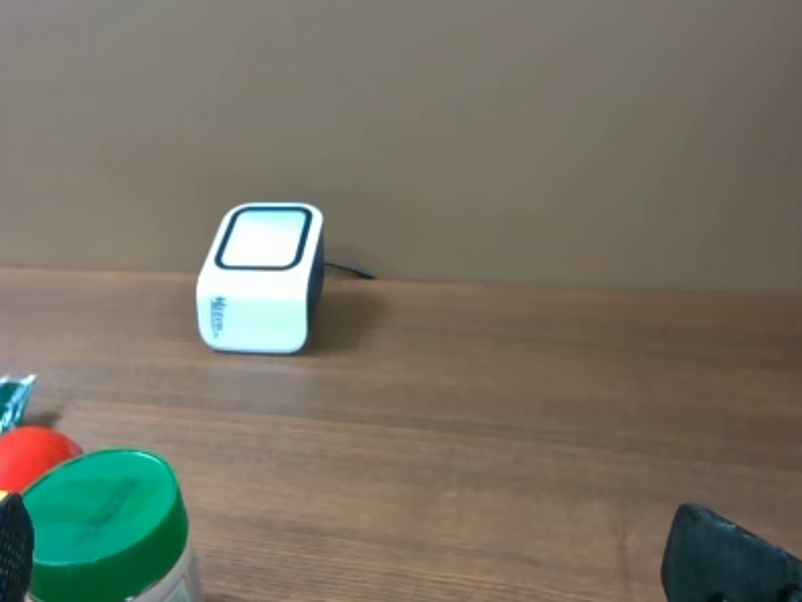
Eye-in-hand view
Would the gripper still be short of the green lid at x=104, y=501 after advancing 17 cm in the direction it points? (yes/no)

No.

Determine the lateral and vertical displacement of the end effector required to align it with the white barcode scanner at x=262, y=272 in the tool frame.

The sideways and vertical offset from the gripper's axis to the white barcode scanner at x=262, y=272 is 0.070 m left and 0.128 m down.

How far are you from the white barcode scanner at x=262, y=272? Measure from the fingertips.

Something like 0.429 m.

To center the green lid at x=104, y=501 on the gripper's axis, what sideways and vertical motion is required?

To line the gripper up with the green lid at x=104, y=501 in its own frame, it should move 0.087 m left and 0.092 m down.

